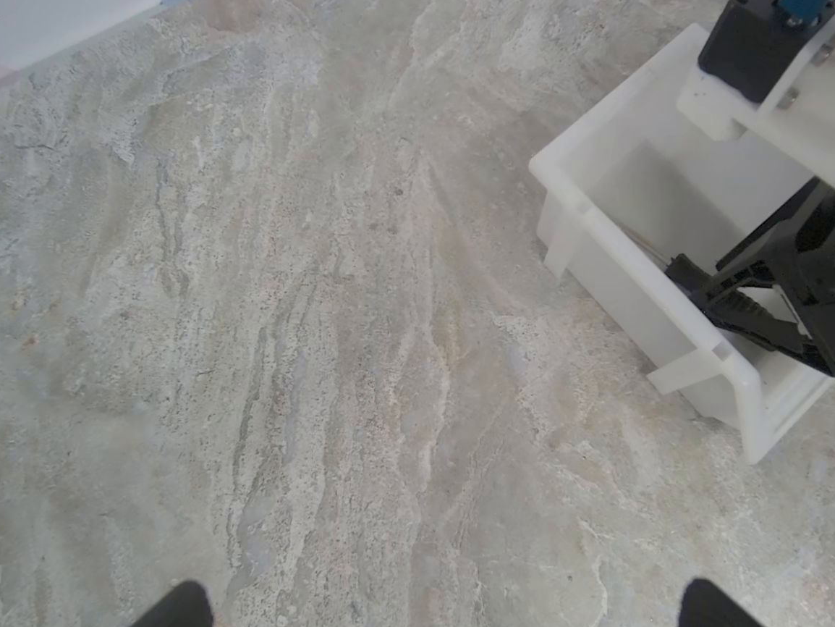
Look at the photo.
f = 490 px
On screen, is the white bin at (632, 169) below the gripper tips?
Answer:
no
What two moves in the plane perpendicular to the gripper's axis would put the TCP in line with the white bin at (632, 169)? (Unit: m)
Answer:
0.118 right; 0.026 up
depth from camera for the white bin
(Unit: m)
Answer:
0.313
